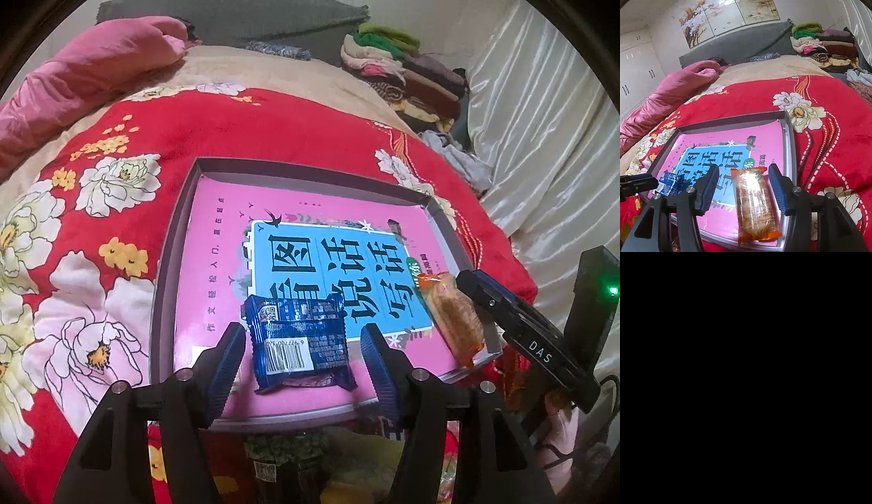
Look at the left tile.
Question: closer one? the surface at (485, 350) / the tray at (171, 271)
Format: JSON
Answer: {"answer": "tray at (171, 271)"}

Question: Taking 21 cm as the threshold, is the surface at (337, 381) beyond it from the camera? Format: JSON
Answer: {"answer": false}

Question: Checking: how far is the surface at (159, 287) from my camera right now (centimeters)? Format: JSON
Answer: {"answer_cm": 13.2}

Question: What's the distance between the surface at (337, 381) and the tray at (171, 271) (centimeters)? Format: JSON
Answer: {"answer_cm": 13.9}

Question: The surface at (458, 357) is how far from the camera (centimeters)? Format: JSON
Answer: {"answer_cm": 18.7}

